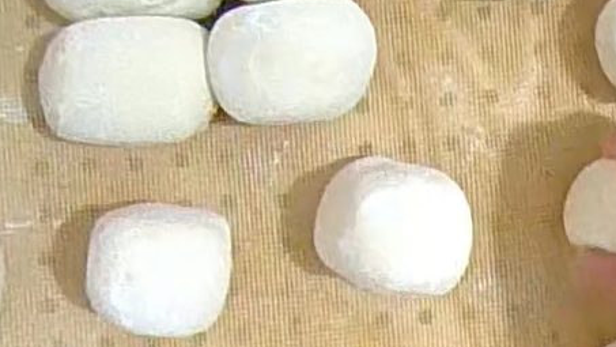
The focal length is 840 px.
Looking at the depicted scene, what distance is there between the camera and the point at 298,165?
0.377m

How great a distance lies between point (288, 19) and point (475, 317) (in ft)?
0.533

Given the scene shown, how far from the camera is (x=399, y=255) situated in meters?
0.325

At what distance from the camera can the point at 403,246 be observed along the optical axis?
325 millimetres

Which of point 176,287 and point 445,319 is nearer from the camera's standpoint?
point 176,287

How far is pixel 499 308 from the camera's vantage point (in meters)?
0.382

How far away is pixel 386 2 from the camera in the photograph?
0.377 metres

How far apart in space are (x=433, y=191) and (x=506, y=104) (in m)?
0.078

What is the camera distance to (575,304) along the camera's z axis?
38.0 cm

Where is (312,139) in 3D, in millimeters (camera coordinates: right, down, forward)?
(2, -15, 377)

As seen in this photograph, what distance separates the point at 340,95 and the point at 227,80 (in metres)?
0.046

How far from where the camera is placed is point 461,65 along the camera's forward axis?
1.247 ft

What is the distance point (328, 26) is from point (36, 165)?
0.144 m

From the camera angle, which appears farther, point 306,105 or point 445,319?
point 445,319

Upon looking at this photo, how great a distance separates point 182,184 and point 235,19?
88 millimetres

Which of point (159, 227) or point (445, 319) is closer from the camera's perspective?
point (159, 227)

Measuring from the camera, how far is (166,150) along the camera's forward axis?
380mm

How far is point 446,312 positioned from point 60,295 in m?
0.173

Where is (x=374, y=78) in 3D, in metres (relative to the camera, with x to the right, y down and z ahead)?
(0.030, -0.044, 0.380)

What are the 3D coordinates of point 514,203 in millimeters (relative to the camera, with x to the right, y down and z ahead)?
(95, 14, 381)

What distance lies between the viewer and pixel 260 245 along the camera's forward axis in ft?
1.244
